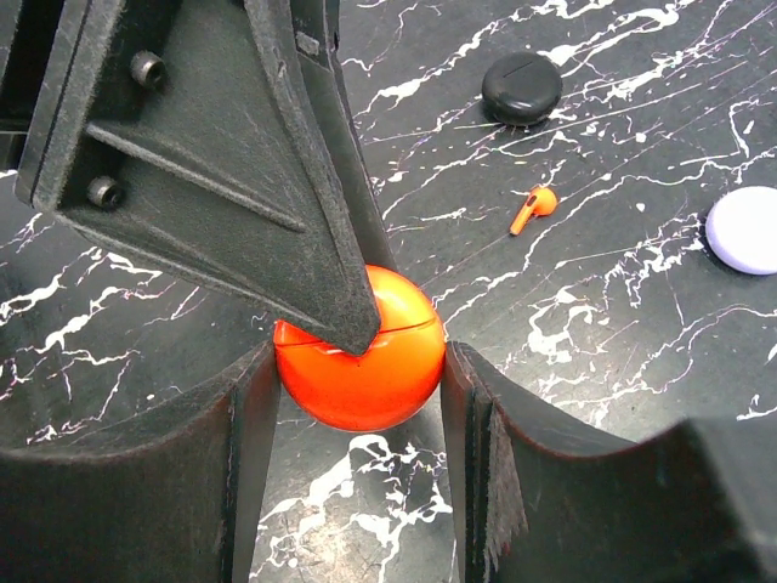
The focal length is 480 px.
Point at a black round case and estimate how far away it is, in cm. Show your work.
Location: (522, 89)
Edges: (482, 89), (561, 89)
Apparent size = 561 - 482 = 79 px
Actual size ~ 4.8 cm
Depth = focal length * actual size / apparent size = 480 * 4.8 / 79 = 29.2 cm
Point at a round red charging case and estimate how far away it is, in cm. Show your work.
Location: (366, 366)
Edges: (295, 399), (435, 312)
Apparent size = sqrt((435 - 295)**2 + (399 - 312)**2) = 165 px
Actual size ~ 4.8 cm
Depth = focal length * actual size / apparent size = 480 * 4.8 / 165 = 14.0 cm
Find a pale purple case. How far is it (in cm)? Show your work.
Location: (747, 230)
Edges: (739, 190), (739, 271)
Apparent size = 271 - 190 = 81 px
Actual size ~ 4.5 cm
Depth = focal length * actual size / apparent size = 480 * 4.5 / 81 = 26.7 cm
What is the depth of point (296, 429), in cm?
25.7
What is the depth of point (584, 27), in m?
0.326
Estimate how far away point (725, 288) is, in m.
0.260
